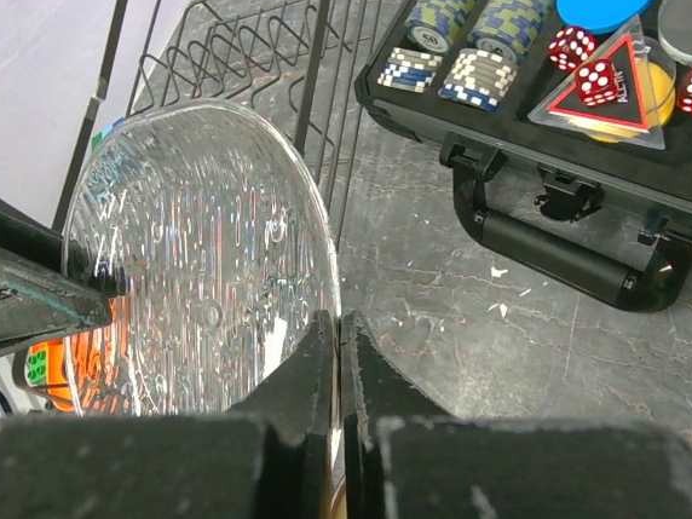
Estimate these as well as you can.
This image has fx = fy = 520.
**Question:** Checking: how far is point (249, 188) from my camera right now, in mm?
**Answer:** Looks like 168 millimeters.

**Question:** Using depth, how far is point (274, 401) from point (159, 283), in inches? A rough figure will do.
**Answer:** About 5 inches, straight-line.

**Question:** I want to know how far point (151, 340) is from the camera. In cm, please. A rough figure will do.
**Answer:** Somewhere near 19 centimeters.

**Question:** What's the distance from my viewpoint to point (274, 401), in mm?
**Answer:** Roughly 83 millimeters.

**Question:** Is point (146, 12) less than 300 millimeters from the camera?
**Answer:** no

